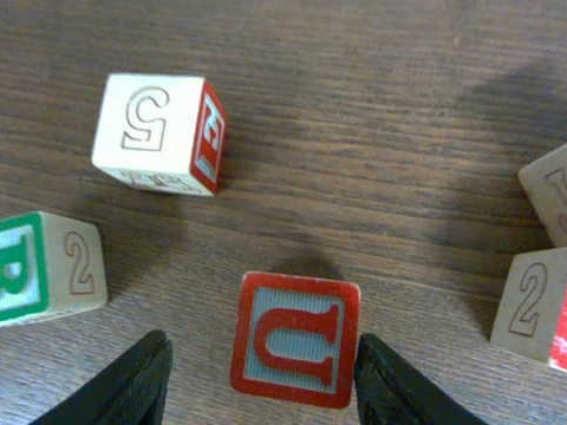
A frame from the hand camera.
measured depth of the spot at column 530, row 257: 0.113 metres
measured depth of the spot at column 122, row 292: 0.134 metres
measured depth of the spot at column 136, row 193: 0.140 metres
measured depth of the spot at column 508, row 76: 0.137 metres
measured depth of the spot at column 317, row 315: 0.095 metres
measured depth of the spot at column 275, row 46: 0.147 metres
